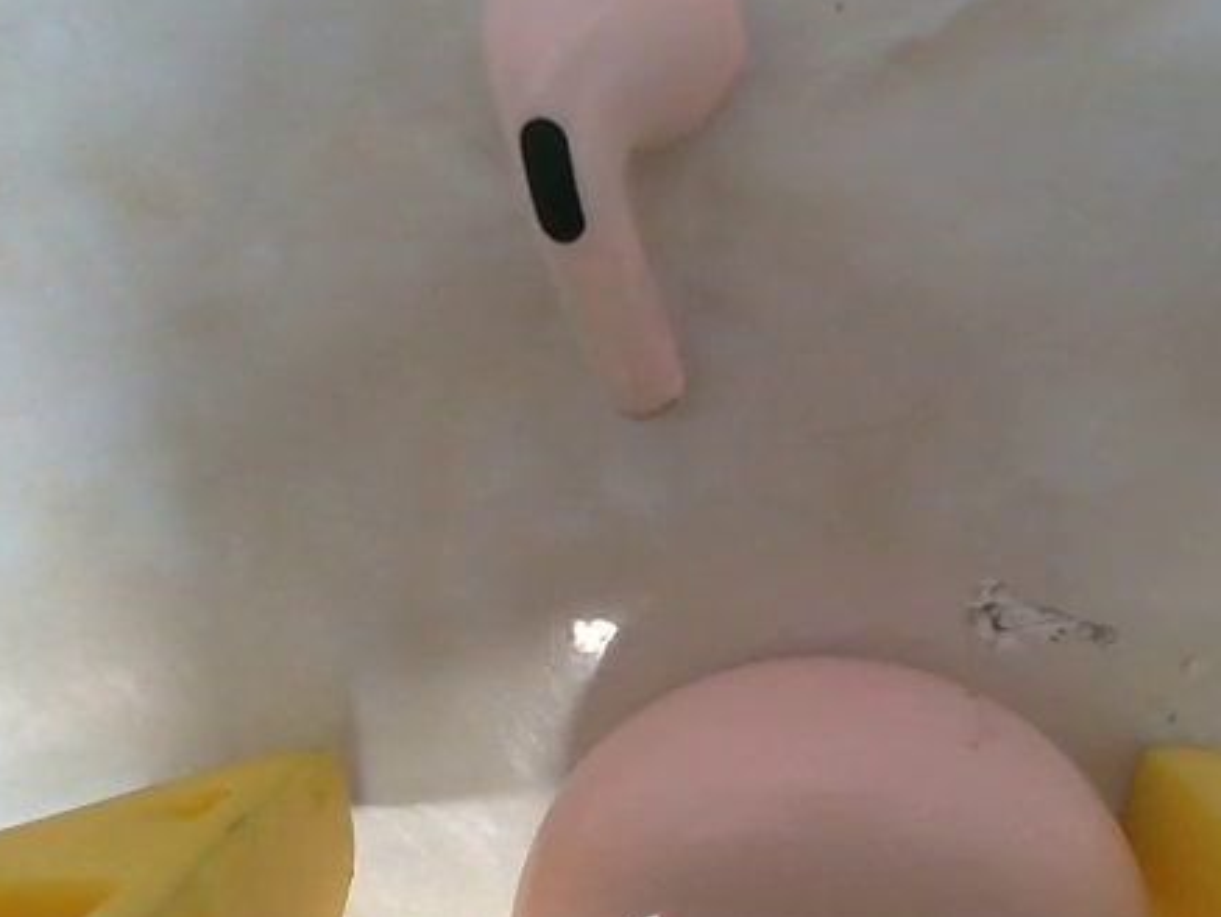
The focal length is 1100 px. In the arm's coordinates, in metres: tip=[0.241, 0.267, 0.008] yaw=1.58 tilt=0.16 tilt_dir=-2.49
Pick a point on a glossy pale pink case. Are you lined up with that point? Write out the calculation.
Glossy pale pink case: at (832, 862)
Spot straight below the gripper: (741, 802)
Error right in the picture ≈ 0.008 m
Error up in the picture ≈ 0.008 m (as if seen from straight overhead; perspective puts the point's pixel below the landing spot)
Picture right, in the arm's axes = (cos(yaw), sin(yaw)) = (cos(1.58), sin(1.58)) = (-0.009, 1.000)
Picture up, in the arm's axes = (-sin(yaw), cos(yaw)) = (-1.000, -0.009)
Move = error right × picture right + error up × picture up = 0.008 × (-0.009, 1.000) + 0.008 × (-1.000, -0.009) = (-0.008, 0.008) m
Target = tip + move = (0.241, 0.267) + (-0.008, 0.008) = (0.233, 0.275) m
Length of the move = √((-0.008)² + 0.008²) = 0.011 m
Lined up (within 0.02 m)? 0.011 < 0.02, so yes
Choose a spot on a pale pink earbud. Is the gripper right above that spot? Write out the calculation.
Pale pink earbud: at (600, 98)
Spot straight below the gripper: (741, 802)
Error right in the picture ≈ -0.006 m
Error up in the picture ≈ 0.059 m
Picture right, in the arm's axes = (cos(yaw), sin(yaw)) = (cos(1.58), sin(1.58)) = (-0.009, 1.000)
Picture up, in the arm's axes = (-sin(yaw), cos(yaw)) = (-1.000, -0.009)
Move = error right × picture right + error up × picture up = -0.006 × (-0.009, 1.000) + 0.059 × (-1.000, -0.009) = (-0.059, -0.007) m
Target = tip + move = (0.241, 0.267) + (-0.059, -0.007) = (0.182, 0.260) m
Length of the move = √((-0.059)² + (-0.007)²) = 0.059 m
Lined up (within 0.02 m)? 0.059 ≥ 0.02, so no
